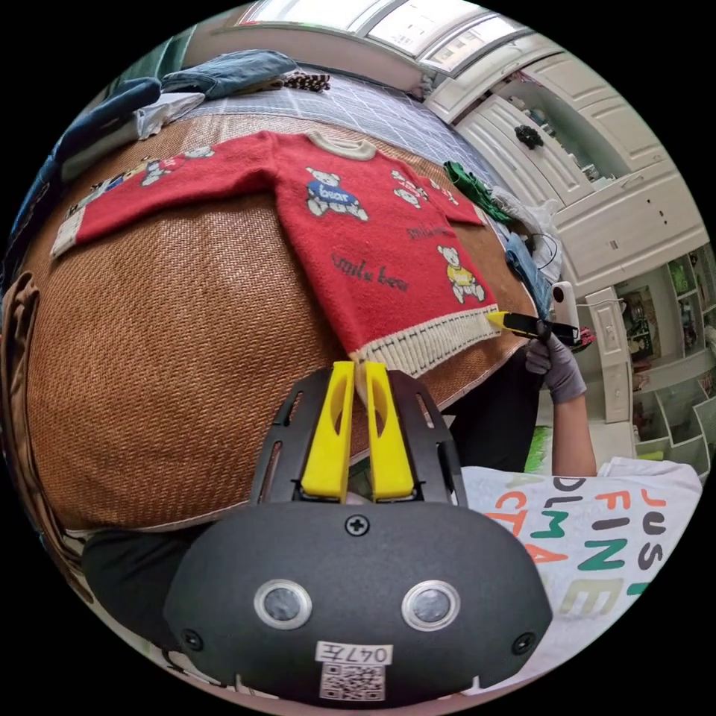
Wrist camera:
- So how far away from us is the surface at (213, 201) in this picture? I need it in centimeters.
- ~20.6 cm
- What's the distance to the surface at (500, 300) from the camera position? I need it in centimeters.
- ~58.9 cm
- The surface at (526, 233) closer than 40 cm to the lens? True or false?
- false
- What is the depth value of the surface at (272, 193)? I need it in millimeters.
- ~256 mm
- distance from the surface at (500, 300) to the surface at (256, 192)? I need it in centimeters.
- ~72.4 cm
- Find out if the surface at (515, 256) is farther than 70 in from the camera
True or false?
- false
